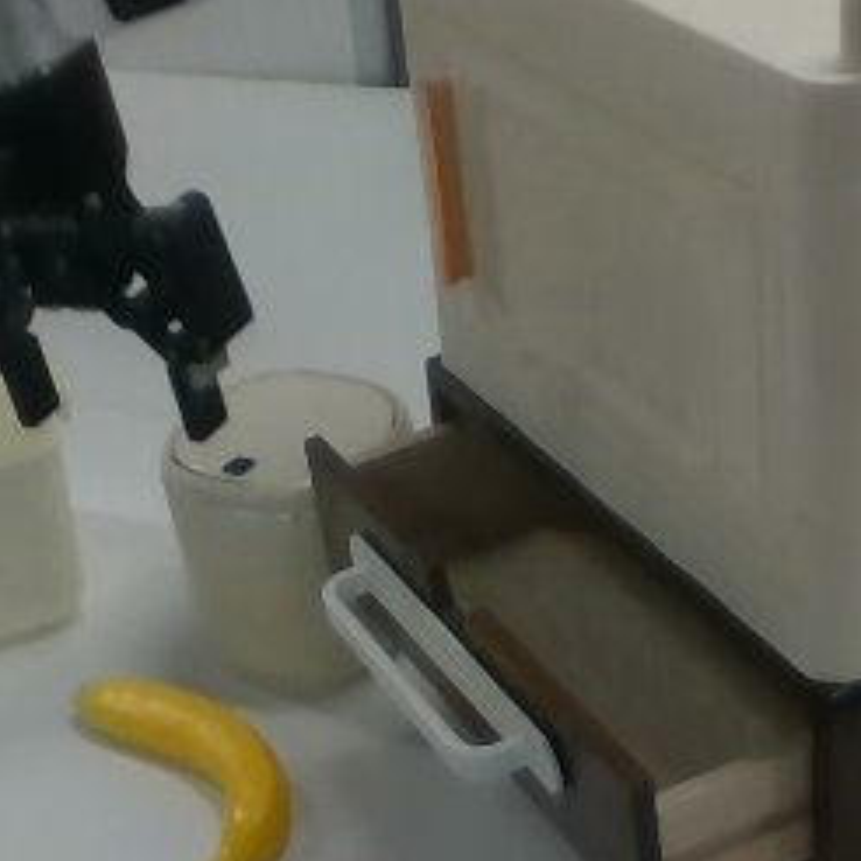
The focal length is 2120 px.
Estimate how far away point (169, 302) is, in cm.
85.7
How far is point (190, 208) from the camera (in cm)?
81.8
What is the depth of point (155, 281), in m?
0.859
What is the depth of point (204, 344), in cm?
83.1
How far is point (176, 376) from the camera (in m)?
0.853
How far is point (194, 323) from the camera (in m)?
0.829
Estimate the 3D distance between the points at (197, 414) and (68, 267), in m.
0.080
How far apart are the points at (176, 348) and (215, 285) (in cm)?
3.2
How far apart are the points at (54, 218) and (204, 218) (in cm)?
6.2
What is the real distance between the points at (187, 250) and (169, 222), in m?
0.013
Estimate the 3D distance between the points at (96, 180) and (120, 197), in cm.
1.5
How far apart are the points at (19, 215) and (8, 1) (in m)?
0.084
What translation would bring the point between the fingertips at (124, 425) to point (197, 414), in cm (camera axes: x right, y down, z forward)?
3.4, -0.2, -3.8
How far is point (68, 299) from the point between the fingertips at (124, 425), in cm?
6.8
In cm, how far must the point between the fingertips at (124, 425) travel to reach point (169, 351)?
6.8
